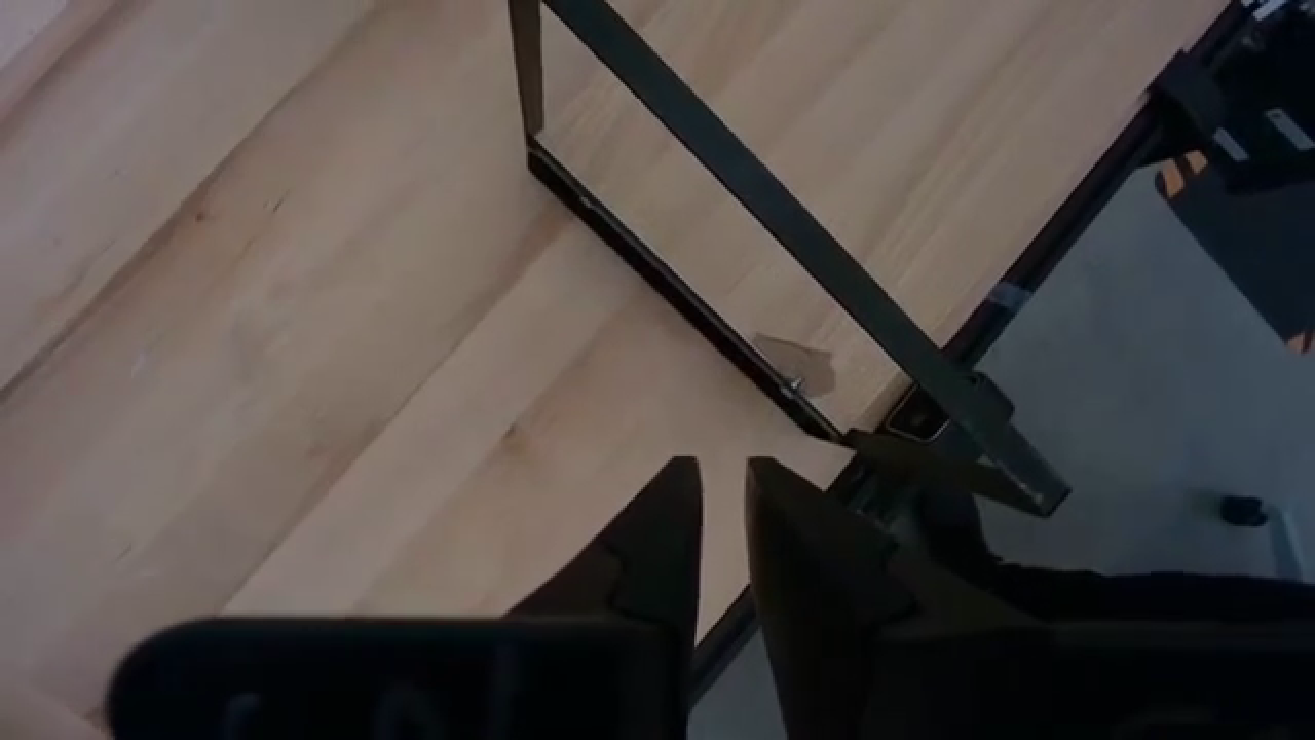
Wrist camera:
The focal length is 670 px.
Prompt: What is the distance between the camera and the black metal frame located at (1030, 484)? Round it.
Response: 0.19 m

